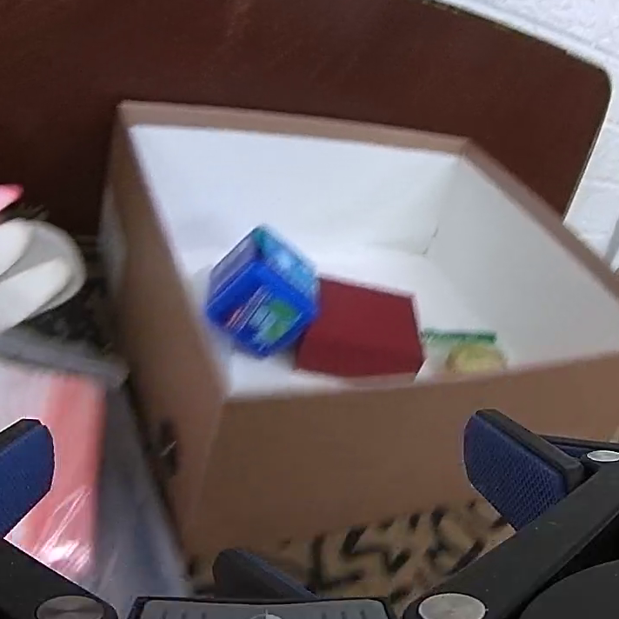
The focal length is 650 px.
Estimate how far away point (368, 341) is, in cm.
41.3
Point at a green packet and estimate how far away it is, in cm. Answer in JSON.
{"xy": [449, 350], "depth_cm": 46.7}
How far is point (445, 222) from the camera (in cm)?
56.5
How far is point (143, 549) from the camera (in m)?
0.257
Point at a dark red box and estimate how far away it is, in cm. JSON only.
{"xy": [362, 330], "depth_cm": 42.1}
